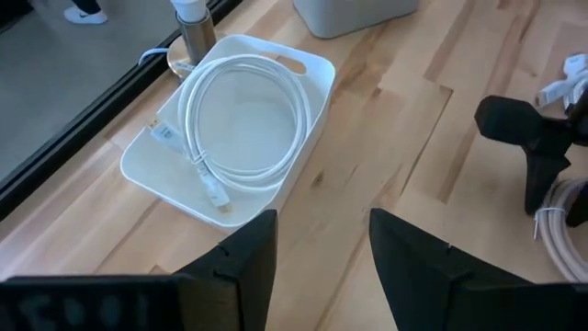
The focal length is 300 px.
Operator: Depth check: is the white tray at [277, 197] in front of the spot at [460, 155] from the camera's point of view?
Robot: yes
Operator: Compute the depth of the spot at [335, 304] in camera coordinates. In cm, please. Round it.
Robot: 27 cm
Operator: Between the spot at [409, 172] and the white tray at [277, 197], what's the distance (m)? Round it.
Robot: 0.15 m
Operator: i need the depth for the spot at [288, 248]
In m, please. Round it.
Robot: 0.29 m
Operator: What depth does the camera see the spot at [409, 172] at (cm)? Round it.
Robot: 32 cm
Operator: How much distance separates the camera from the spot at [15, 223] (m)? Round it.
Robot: 0.32 m
